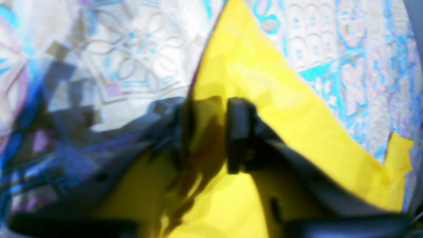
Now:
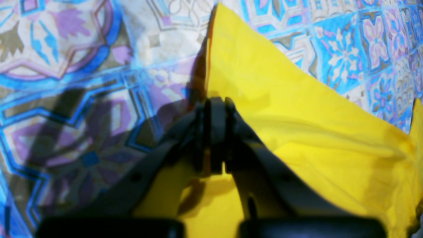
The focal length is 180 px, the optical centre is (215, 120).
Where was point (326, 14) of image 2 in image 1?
[307, 63]
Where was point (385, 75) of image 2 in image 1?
[360, 119]
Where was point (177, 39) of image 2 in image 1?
[128, 112]
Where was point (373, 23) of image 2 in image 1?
[353, 67]
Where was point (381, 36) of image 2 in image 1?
[360, 79]
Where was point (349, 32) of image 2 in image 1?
[328, 80]
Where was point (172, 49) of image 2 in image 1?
[119, 124]
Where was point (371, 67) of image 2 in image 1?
[347, 114]
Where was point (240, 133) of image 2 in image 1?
on the gripper
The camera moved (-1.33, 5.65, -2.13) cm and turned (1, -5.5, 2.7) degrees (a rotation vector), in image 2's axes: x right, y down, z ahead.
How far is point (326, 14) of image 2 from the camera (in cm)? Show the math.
In image 1: (307, 63)
Lens distortion: small
Without the rotation = (307, 63) rotated by (-1, 5.5, -2.7) degrees = (326, 58)
Disparity in y = 58 - 14 = 44 px
Pixels from centre = 58 - 120 = -62 px
Depth = (focal length * move down - pixels from centre * move ahead) / disparity = (180 * 5.65 - (-62) * (-2.13)) / 44 = (1017 - 132.06) / 44 = 884.94 / 44 = 20.1 cm
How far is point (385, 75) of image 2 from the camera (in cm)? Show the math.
In image 1: (360, 119)
Lens distortion: small
Without the rotation = (360, 119) rotated by (-1, 5.5, -2.7) degrees = (391, 114)
Disparity in y = 114 - 75 = 39 px
Pixels from centre = 114 - 120 = -6 px
Depth = (focal length * move down - pixels from centre * move ahead) / disparity = (180 * 5.65 - (-6) * (-2.13)) / 39 = (1017 - 12.78) / 39 = 1004.22 / 39 = 25.7 cm
